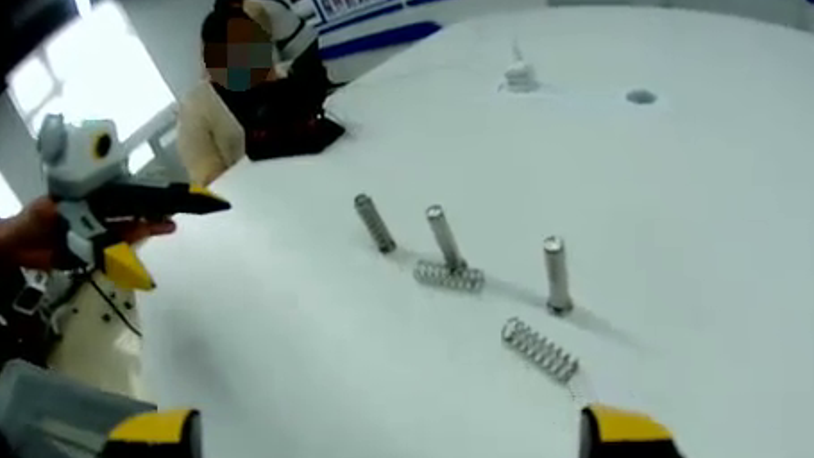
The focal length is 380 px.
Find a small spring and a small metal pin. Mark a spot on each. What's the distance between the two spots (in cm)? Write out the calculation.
Small spring: at (428, 272), depth ≈ 28.1 cm
Small metal pin: at (364, 204), depth ≈ 29.7 cm
Difference across the image ≈ 7.2 cm
Depth difference = 29.7 - 28.1 = 1.6 cm
Distance = sqrt(difference across the image^2 + depth difference^2) = sqrt(7.2^2 + 1.6^2) = 7.4 cm
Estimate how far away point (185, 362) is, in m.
0.319
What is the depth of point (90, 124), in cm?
23.2
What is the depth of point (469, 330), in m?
0.235
